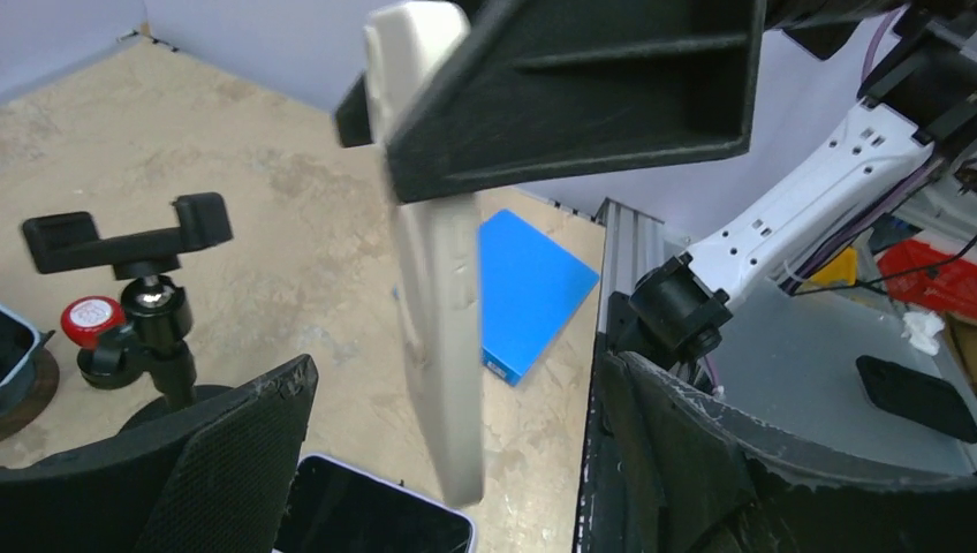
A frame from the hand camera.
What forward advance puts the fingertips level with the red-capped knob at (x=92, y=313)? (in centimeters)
13.1 cm
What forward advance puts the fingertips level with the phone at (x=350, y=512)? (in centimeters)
4.0 cm
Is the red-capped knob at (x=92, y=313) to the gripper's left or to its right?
left
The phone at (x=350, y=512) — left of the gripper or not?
yes
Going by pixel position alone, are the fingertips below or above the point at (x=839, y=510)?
above
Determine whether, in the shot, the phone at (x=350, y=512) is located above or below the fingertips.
below
